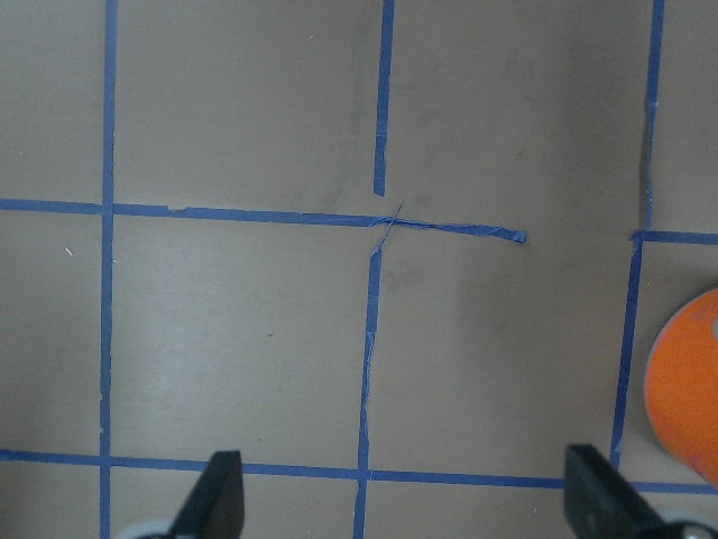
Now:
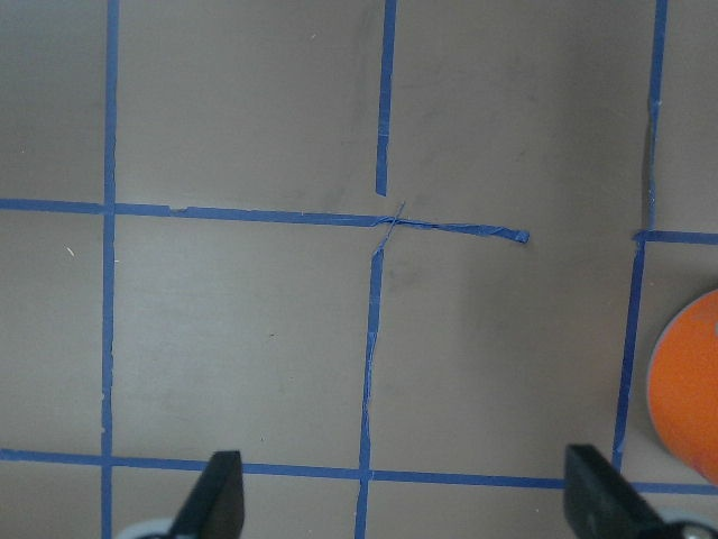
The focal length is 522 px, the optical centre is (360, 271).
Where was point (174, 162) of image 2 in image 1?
[172, 162]
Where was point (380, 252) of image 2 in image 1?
[379, 252]
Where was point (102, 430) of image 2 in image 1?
[101, 431]
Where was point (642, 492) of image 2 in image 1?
[641, 492]
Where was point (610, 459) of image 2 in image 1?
[609, 459]
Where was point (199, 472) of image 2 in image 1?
[198, 472]
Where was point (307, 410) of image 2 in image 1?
[306, 410]
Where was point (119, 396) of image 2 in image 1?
[117, 397]
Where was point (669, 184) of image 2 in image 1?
[666, 184]
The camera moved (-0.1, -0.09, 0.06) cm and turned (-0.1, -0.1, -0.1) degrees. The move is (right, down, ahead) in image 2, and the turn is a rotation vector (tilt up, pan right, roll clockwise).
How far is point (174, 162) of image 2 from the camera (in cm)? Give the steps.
In image 1: (172, 162)
Lens distortion: small
Without the rotation = (172, 162) rotated by (0.1, 0.1, 0.1) degrees = (173, 161)
Shift in x = 173 - 174 = -1 px, too small to triangulate
Depth by eye ≈ 46.4 cm
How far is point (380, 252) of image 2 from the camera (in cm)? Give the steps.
In image 1: (379, 252)
Lens distortion: small
Without the rotation = (379, 252) rotated by (0.1, 0.1, 0.1) degrees = (380, 251)
Shift in y = 251 - 252 = -1 px, too small to triangulate
Depth by eye ≈ 47.1 cm
